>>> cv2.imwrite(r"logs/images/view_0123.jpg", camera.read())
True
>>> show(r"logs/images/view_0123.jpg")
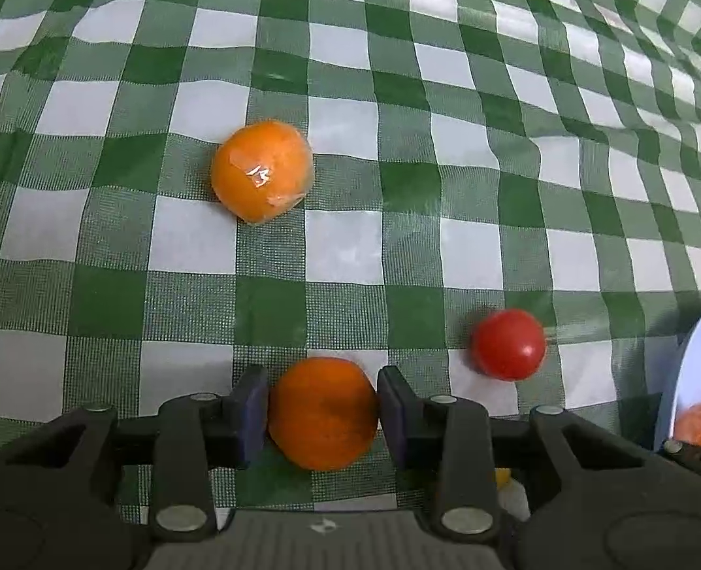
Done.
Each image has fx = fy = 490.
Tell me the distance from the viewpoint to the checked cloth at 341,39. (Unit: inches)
9.0in
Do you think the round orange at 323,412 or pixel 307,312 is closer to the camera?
The round orange at 323,412
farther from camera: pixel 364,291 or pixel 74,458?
Pixel 364,291
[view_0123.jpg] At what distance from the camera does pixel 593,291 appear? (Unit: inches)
8.8in
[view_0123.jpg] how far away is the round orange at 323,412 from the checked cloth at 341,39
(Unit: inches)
7.4in
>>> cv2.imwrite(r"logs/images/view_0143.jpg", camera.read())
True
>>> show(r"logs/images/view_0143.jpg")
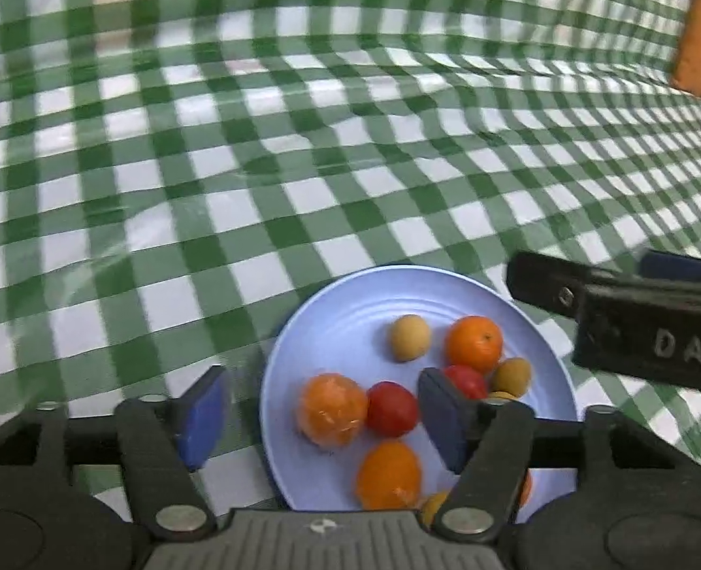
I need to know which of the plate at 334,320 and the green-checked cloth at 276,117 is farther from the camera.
The green-checked cloth
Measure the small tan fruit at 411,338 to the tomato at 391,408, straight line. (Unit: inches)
1.9in
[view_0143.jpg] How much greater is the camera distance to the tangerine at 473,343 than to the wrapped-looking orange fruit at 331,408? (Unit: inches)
1.8in
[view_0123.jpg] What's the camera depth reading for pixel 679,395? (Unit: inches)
8.3in
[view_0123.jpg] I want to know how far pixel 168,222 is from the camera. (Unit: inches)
6.7in
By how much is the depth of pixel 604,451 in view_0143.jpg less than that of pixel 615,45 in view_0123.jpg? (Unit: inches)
8.7in
